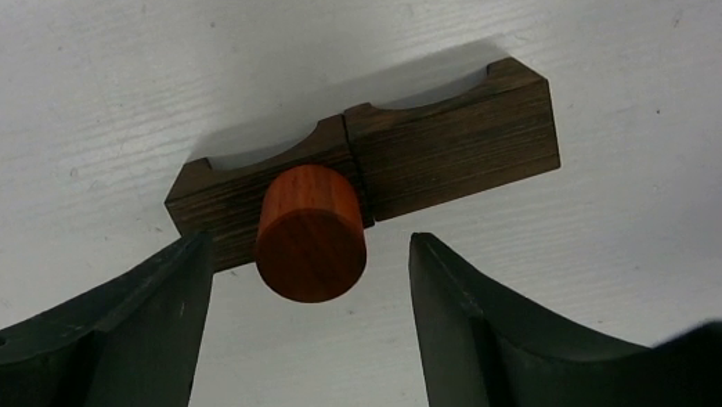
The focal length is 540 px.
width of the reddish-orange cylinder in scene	3 cm.
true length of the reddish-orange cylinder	4 cm.
